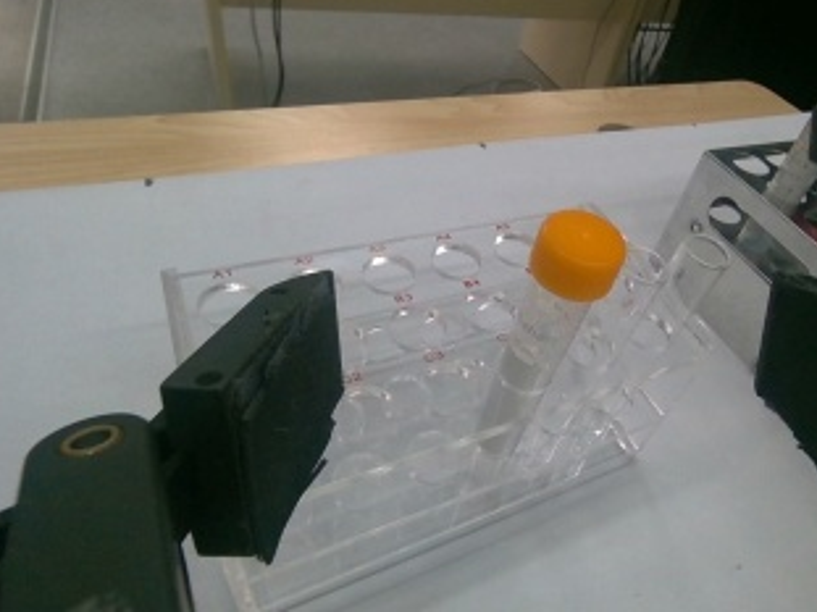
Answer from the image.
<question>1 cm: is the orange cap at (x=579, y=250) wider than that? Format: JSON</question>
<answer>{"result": true}</answer>
